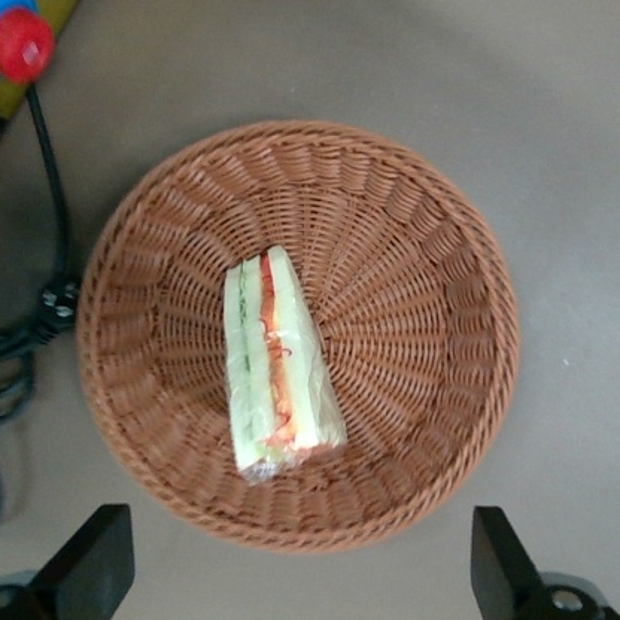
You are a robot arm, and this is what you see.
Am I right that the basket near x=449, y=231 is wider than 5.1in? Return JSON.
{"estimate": true}

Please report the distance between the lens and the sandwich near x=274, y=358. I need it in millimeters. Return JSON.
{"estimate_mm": 349}

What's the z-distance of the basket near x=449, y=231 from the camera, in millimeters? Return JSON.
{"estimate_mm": 385}

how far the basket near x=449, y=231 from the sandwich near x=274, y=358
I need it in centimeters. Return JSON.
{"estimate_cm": 14.3}

